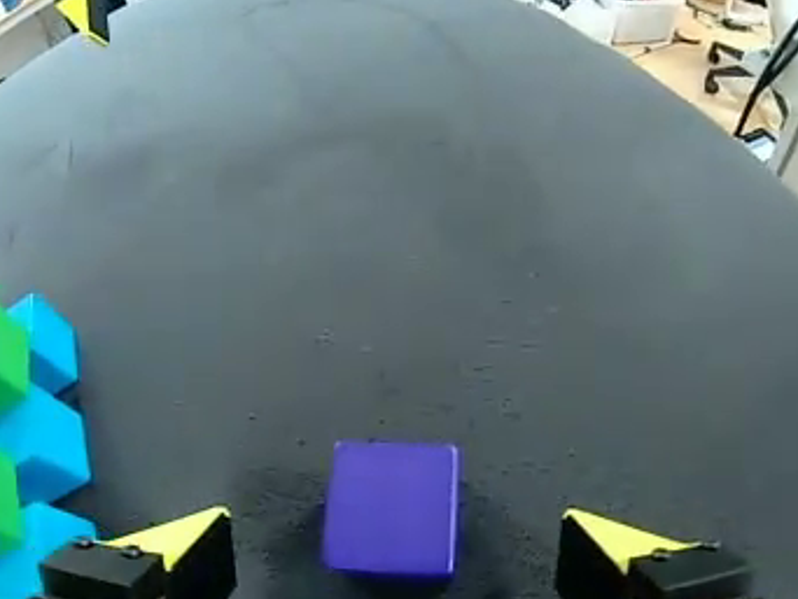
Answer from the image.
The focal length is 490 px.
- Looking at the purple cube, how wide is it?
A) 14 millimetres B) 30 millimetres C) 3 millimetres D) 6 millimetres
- B)
